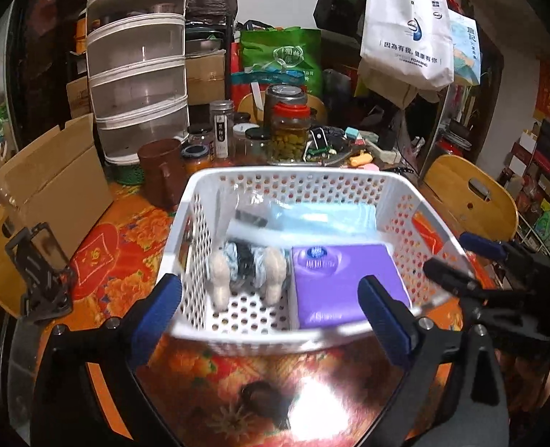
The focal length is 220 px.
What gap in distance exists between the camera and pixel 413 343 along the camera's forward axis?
0.201 feet

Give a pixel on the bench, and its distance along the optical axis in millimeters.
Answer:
(123, 259), 292 millimeters

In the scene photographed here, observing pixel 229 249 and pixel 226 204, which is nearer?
pixel 229 249

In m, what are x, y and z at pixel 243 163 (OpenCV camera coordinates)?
(-0.068, -0.130, 0.470)

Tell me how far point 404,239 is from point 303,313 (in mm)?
200

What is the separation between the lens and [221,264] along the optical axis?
0.732ft

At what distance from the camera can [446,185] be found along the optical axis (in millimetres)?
588

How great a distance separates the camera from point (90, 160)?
29.3 centimetres

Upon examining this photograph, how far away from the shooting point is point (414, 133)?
0.757 meters

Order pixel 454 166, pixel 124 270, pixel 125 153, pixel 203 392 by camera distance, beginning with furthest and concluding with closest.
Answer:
pixel 454 166
pixel 125 153
pixel 124 270
pixel 203 392

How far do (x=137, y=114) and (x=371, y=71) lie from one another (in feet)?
2.372

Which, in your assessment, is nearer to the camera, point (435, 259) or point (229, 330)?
point (435, 259)

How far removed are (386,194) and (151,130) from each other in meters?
0.466

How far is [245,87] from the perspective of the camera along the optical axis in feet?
2.655

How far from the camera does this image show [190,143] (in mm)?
438

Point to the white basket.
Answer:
(347, 177)

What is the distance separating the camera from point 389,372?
0.200 m

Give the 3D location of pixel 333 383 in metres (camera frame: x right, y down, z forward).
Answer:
(0.068, 0.182, 0.198)

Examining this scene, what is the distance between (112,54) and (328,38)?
42.11 inches
